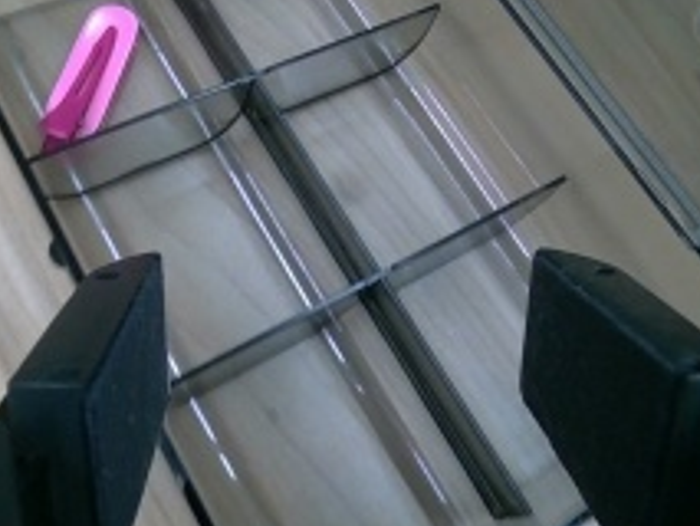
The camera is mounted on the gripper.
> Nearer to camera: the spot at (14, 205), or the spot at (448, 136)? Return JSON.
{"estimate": "spot at (14, 205)"}
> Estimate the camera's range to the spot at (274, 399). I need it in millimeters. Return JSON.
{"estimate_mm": 173}
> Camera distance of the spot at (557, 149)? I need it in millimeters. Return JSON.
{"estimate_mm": 204}
